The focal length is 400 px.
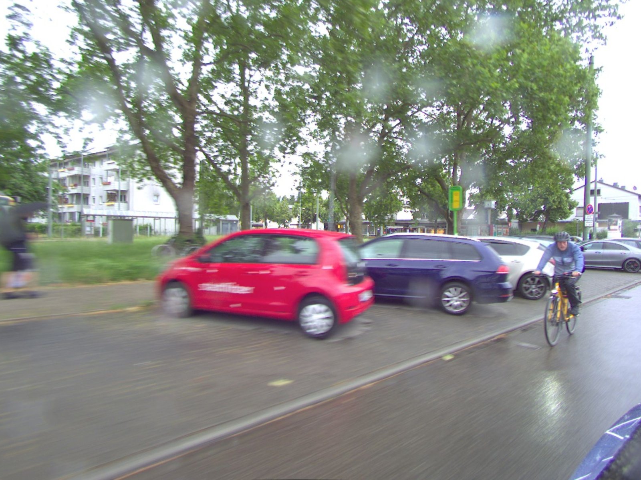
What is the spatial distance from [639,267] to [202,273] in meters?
20.4

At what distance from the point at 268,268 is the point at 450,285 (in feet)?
12.6

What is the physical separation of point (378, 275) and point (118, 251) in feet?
40.6

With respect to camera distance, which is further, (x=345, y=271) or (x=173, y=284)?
(x=173, y=284)

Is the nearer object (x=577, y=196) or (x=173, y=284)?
(x=173, y=284)

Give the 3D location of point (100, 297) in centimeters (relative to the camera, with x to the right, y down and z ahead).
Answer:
(-412, 104, 725)

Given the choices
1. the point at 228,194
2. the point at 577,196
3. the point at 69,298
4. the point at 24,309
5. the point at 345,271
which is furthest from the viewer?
the point at 577,196

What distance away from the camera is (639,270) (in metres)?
18.9

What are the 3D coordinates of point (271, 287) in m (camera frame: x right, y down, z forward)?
(-0.72, 0.66, 5.72)

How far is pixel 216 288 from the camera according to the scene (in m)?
6.03

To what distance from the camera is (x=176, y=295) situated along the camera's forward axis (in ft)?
20.5

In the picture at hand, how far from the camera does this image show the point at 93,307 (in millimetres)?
6410

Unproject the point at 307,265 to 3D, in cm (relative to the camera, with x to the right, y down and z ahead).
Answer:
(-20, 34, 559)

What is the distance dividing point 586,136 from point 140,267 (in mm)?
29938

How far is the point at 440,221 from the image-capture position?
242ft

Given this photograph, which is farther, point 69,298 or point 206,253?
point 69,298

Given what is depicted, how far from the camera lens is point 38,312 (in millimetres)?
5911

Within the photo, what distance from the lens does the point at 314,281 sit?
549 cm

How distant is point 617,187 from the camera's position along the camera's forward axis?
59.1 meters

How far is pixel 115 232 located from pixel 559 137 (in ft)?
87.0

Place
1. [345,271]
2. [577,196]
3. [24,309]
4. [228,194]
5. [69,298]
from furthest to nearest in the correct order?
[577,196] > [228,194] > [69,298] > [24,309] > [345,271]

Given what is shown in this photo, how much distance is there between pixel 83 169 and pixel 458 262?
62773 mm

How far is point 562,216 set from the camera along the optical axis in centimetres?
5869
